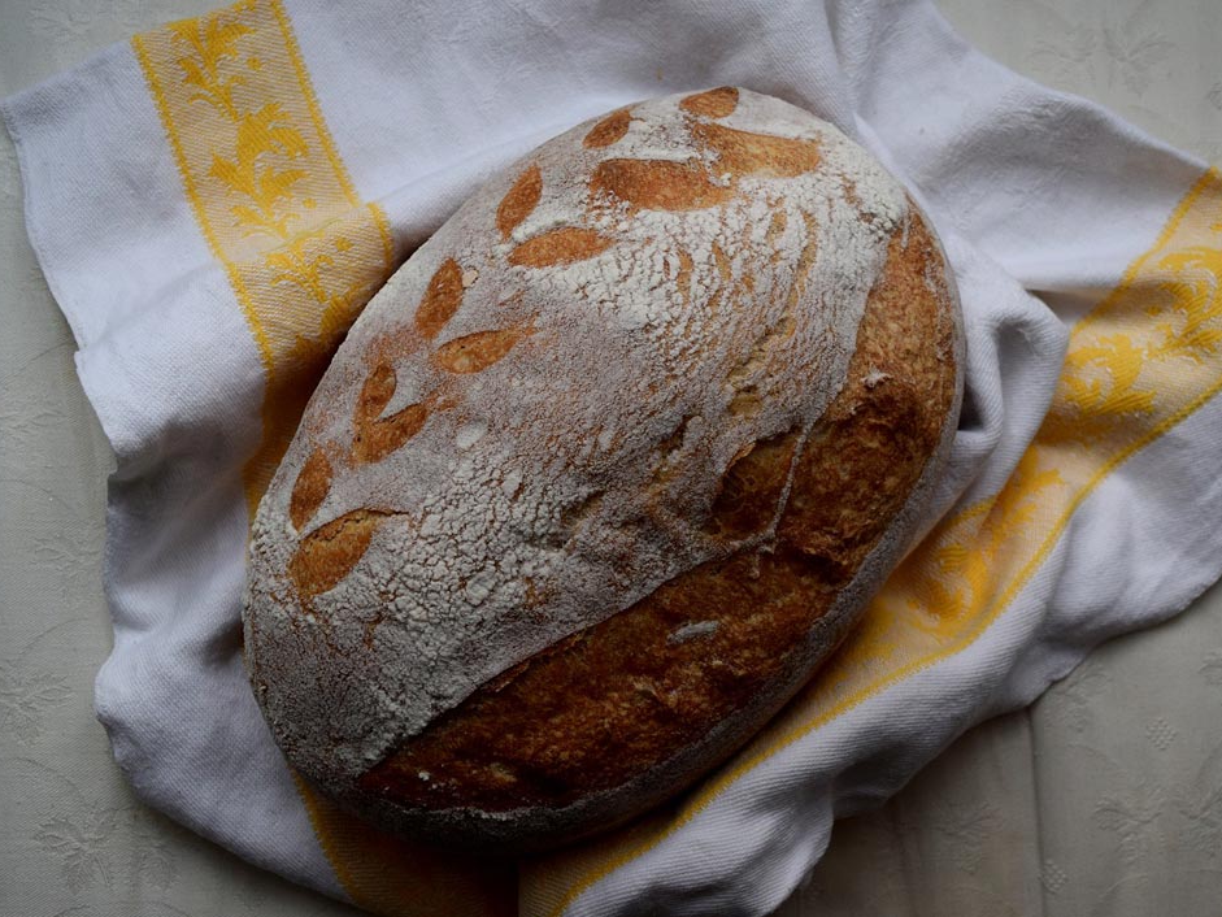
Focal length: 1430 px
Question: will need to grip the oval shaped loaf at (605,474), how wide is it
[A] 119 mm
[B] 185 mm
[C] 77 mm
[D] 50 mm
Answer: [B] 185 mm

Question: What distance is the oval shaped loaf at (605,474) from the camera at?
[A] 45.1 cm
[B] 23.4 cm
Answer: [A] 45.1 cm

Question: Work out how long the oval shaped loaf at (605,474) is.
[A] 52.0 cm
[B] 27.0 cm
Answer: [B] 27.0 cm

